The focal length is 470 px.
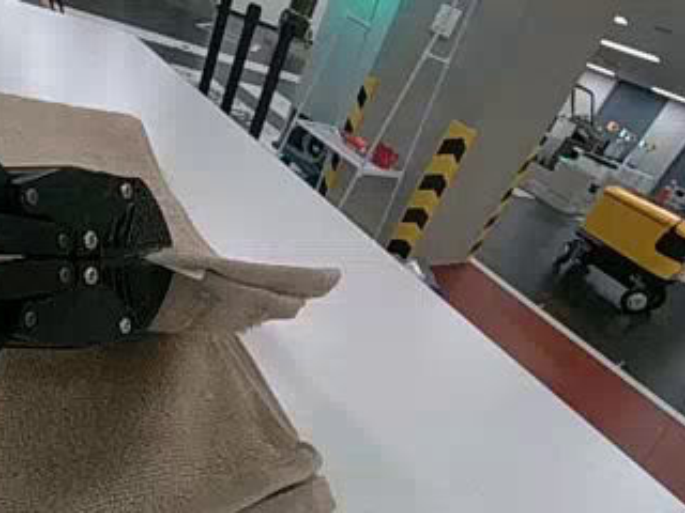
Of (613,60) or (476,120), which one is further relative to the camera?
(613,60)

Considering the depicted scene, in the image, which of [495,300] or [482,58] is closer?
[482,58]

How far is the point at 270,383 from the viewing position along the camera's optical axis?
0.273 meters

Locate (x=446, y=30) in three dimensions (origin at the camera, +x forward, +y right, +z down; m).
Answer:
(2.153, 0.479, -1.046)

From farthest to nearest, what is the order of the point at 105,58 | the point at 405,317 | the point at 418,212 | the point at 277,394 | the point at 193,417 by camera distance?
the point at 418,212, the point at 105,58, the point at 405,317, the point at 277,394, the point at 193,417

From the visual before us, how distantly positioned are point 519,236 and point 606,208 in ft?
2.483

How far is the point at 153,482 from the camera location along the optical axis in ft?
0.625

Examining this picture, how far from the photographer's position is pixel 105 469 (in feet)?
0.614

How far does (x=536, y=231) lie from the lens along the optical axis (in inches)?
177.95

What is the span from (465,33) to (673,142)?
25.976 ft

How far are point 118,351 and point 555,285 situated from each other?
3.550 metres

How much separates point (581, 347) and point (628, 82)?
24.483 ft

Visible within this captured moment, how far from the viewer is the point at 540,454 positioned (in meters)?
0.319

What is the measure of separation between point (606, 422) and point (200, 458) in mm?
2267

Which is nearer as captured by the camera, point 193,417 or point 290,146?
point 193,417

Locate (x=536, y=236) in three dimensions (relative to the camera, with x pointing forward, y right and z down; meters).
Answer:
(4.408, 1.813, -0.190)

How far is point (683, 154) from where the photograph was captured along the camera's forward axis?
859.1 centimetres

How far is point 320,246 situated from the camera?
1.482 ft

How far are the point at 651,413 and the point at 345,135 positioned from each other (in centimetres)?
199.0

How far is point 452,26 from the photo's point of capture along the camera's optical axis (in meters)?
2.132

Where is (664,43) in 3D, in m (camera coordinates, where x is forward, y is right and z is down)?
(6.856, 4.692, -3.107)

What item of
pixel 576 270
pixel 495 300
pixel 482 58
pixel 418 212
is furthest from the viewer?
pixel 576 270

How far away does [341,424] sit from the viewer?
0.270 m
